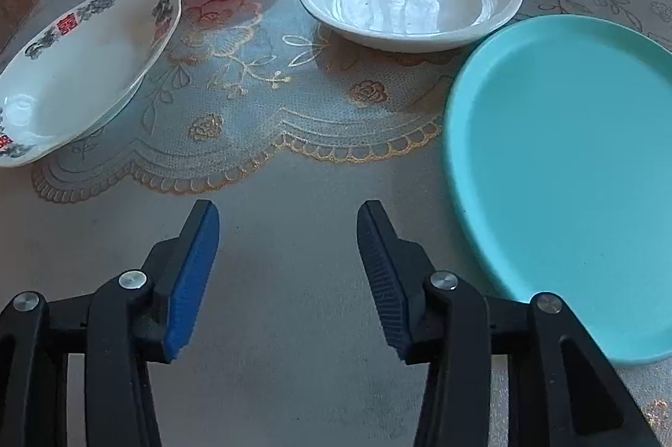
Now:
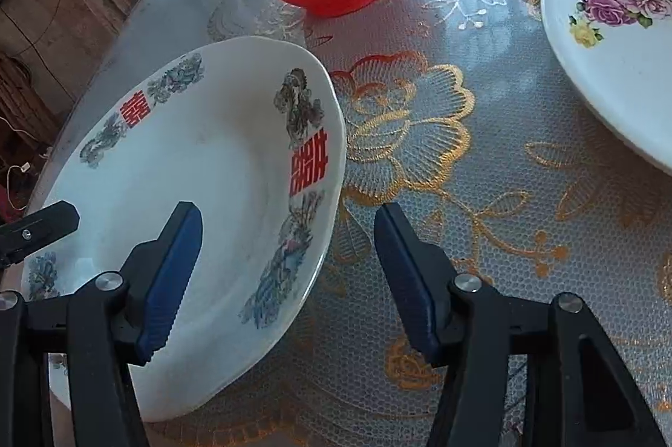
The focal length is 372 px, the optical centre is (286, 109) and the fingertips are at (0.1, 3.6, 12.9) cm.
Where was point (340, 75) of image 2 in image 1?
[195, 8]
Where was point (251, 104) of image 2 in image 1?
[140, 18]
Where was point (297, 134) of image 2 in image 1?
[158, 24]
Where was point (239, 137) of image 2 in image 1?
[130, 38]
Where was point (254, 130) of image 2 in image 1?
[139, 31]
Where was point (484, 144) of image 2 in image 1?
[260, 37]
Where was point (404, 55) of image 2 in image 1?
out of view
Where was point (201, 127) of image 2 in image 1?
[108, 35]
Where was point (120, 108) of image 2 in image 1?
[56, 23]
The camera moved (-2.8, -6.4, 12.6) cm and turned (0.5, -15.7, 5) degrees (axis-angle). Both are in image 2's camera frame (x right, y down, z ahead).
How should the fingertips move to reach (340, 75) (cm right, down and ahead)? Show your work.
In image 1: (195, 8)
Lens distortion: too large to triangulate
Depth by eye ≈ 19.7 cm
Right of the camera = (x − centre x) × depth ÷ focal length = (340 − 286) × 19.7 ÷ 372 = 2.9 cm
Down from the camera = (y − centre y) × depth ÷ focal length = (75 − 109) × 19.7 ÷ 372 = -1.8 cm
From the fingertips = (right, down, depth) − fingertips = (2.9, -1.8, 19.7) − (0.1, 3.6, 12.9) = (2.8, -5.4, 6.8) cm
Would the fingertips close on that exact spot? no
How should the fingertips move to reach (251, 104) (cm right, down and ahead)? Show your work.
In image 1: (140, 18)
Lens distortion: too large to triangulate
Depth by eye ≈ 18.1 cm
Right of the camera = (x − centre x) × depth ÷ focal length = (251 − 286) × 18.1 ÷ 372 = -1.7 cm
Down from the camera = (y − centre y) × depth ÷ focal length = (104 − 109) × 18.1 ÷ 372 = -0.2 cm
From the fingertips = (right, down, depth) − fingertips = (-1.7, -0.2, 18.1) − (0.1, 3.6, 12.9) = (-1.8, -3.8, 5.2) cm
Would the fingertips close on that exact spot? no
